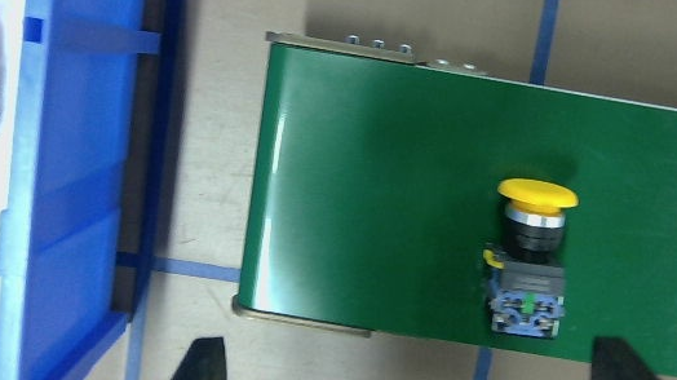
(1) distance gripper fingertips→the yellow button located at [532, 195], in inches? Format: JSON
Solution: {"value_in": 6.7}
